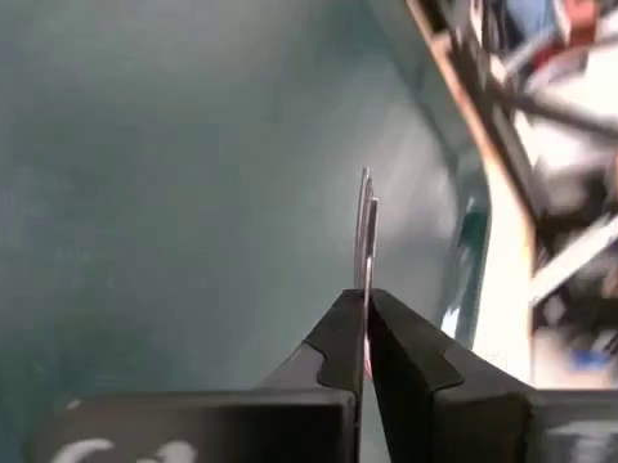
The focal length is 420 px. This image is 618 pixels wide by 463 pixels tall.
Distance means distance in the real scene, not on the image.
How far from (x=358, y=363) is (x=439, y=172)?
32.6cm

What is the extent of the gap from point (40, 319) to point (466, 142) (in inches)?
14.79

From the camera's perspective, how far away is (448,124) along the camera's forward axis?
0.387 m

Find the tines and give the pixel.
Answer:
[363, 232]

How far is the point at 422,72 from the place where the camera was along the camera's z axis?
1.182 ft

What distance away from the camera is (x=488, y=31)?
458 millimetres

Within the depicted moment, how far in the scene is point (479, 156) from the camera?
405 mm

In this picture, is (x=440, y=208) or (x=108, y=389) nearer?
(x=108, y=389)

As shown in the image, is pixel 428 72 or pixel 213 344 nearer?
pixel 213 344

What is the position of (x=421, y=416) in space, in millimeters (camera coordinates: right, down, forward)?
(17, 29, 63)

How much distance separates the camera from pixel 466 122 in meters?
0.392

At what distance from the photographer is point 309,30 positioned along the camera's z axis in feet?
0.860

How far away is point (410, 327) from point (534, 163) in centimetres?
57.5

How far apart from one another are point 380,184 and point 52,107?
19.8cm

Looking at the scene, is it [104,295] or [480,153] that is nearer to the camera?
[104,295]

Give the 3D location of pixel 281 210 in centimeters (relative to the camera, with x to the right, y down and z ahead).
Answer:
(-1.4, -1.1, 21.2)

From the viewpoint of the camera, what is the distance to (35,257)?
130 millimetres

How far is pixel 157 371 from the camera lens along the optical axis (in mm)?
150
